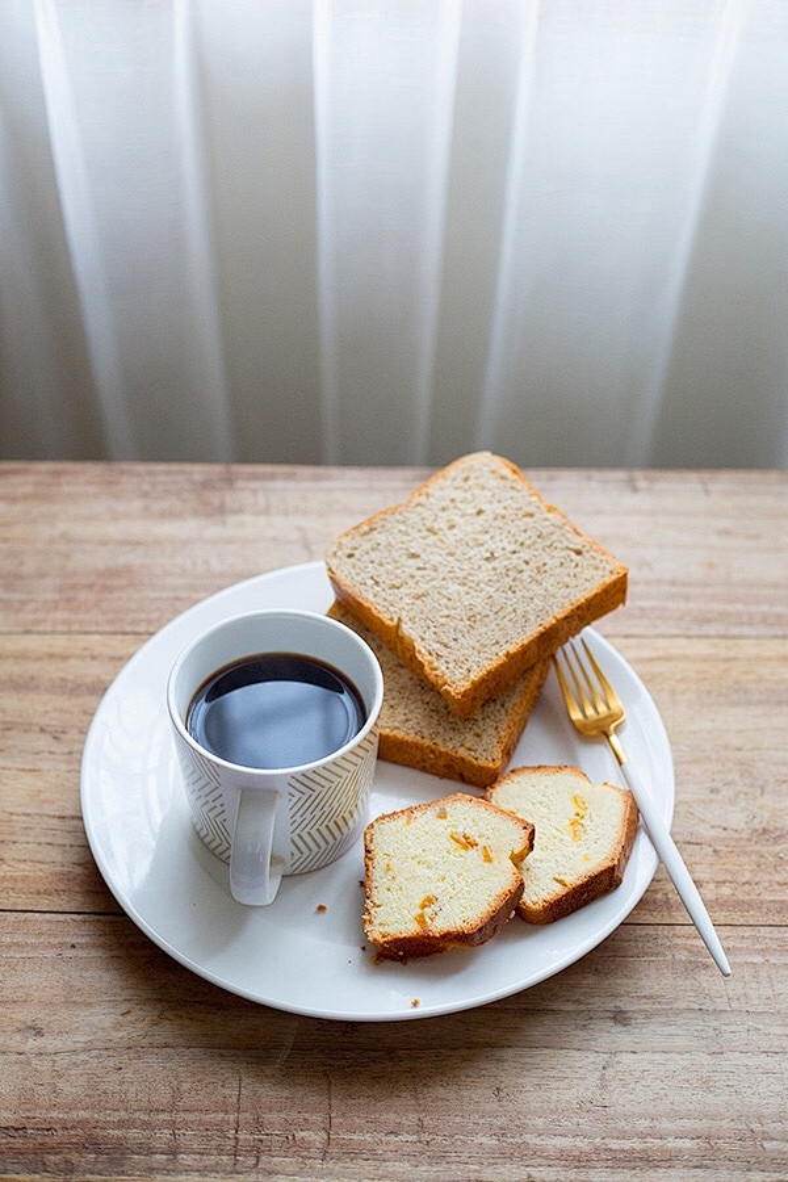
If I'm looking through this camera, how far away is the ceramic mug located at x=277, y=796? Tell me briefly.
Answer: In camera coordinates, the ceramic mug located at x=277, y=796 has a depth of 64.0 centimeters.
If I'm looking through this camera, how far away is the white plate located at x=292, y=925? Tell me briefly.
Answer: In camera coordinates, the white plate located at x=292, y=925 has a depth of 66.0 centimeters.
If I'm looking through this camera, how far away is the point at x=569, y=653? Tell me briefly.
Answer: In camera coordinates, the point at x=569, y=653 has a depth of 78.9 centimeters.
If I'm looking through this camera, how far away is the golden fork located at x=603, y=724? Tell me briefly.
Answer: In camera coordinates, the golden fork located at x=603, y=724 has a depth of 74.0 centimeters.
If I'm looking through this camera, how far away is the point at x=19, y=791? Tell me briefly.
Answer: In camera coordinates, the point at x=19, y=791 has a depth of 73.4 centimeters.
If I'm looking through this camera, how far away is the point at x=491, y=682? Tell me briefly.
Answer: In camera coordinates, the point at x=491, y=682 has a depth of 75.0 centimeters.
